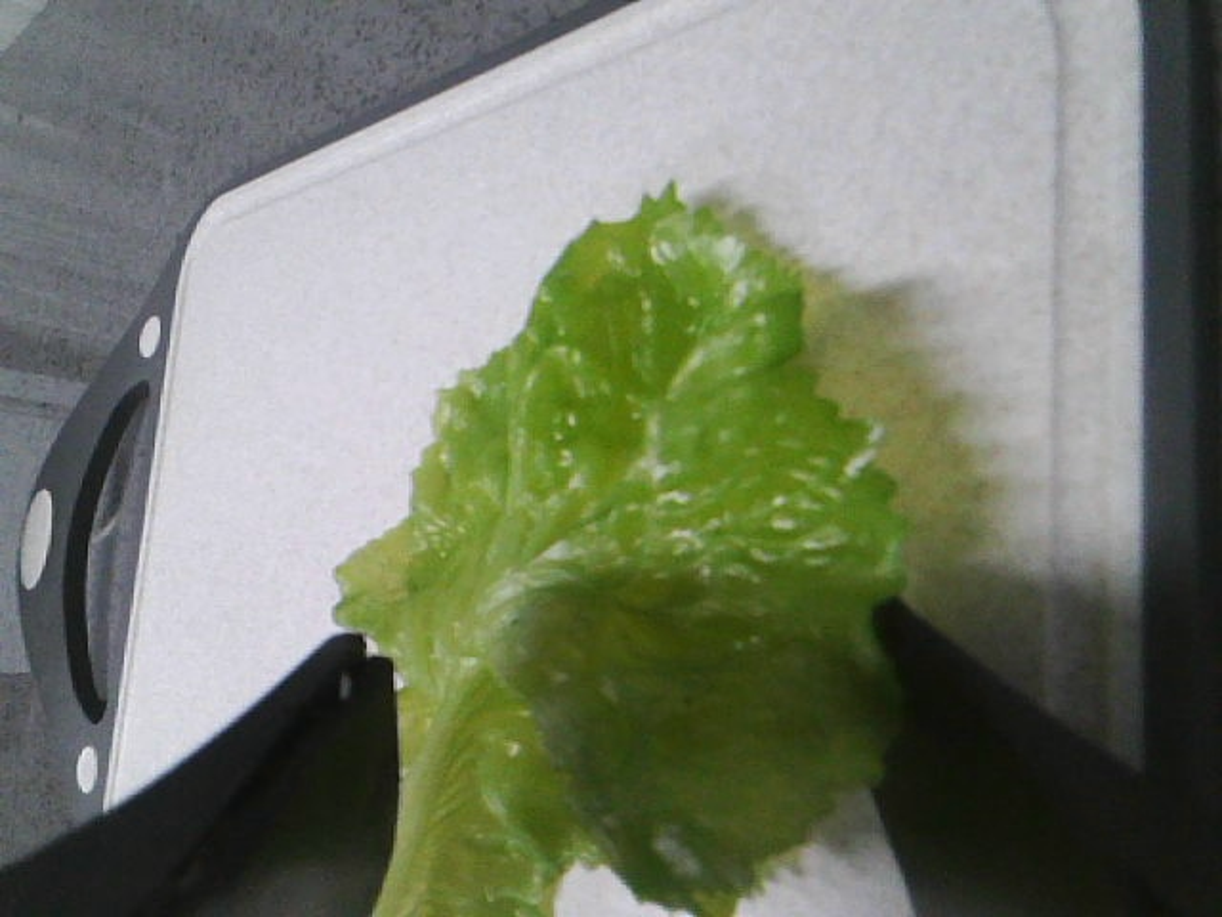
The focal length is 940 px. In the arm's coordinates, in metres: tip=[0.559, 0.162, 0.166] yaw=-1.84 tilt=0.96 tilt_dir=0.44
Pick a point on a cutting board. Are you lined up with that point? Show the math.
Cutting board: at (940, 151)
Going straight down, the gripper lands at: (629, 694)
Gap right in the picture ≈ 0.035 m
Gap up in the picture ≈ 0.075 m
Picture right, in the arm's axes = (cos(yaw), sin(yaw)) = (cos(-1.84), sin(-1.84)) = (-0.266, -0.964)
Picture up, in the arm's axes = (-sin(yaw), cos(yaw)) = (0.964, -0.266)
Move = gap right * picture right + gap up * picture up = 0.035 * (-0.266, -0.964) + 0.075 * (0.964, -0.266) = (0.063, -0.054) m
Goal = tip + move = (0.559, 0.162) + (0.063, -0.054) = (0.622, 0.108) m
Distance to move = sqrt(0.063^2 + (-0.054)^2) = 0.083 m
Lined up (within 0.02 m)? 0.083 >= 0.02, so no
